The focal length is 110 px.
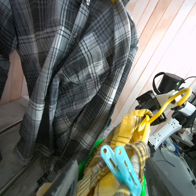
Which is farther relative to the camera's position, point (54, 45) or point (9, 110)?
point (9, 110)

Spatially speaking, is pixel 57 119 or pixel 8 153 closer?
pixel 57 119

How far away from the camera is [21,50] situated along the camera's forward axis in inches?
14.24

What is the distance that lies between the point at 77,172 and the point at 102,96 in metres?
0.265

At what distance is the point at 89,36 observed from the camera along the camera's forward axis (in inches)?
10.93

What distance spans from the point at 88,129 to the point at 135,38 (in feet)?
1.087

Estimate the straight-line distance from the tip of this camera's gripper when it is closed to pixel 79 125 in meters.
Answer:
0.297

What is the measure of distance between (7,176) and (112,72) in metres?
0.439

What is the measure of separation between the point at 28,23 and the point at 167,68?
2.636 ft

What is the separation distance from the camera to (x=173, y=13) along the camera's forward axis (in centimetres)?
64.1

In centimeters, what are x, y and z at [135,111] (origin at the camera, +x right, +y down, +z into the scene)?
(9.8, 3.3, 27.3)

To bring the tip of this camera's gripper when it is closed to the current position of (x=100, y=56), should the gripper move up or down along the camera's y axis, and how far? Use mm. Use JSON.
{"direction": "up", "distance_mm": 156}

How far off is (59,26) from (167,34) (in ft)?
2.402

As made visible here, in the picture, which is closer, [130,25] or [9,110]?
[130,25]

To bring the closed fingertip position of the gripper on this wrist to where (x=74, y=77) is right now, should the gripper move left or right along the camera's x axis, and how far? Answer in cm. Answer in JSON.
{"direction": "left", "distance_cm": 7.4}

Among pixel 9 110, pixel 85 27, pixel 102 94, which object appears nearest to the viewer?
pixel 85 27

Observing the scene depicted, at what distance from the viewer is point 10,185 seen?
0.356 metres

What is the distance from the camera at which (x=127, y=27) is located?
277 millimetres

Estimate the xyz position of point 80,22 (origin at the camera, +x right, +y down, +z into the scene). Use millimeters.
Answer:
(-41, -172, 278)

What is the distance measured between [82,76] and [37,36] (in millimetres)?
148

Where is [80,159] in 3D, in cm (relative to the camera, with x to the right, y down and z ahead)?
(-5.7, 20.2, 39.4)

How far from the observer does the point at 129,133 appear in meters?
0.229

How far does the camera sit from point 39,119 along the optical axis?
0.317 m

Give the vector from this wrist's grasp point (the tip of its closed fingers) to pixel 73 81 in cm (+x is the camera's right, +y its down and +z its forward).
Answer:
(-7.7, -9.4, 22.3)

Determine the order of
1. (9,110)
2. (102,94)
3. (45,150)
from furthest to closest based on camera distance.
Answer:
(9,110)
(45,150)
(102,94)

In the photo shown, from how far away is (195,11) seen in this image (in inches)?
24.04

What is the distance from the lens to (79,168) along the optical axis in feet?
0.279
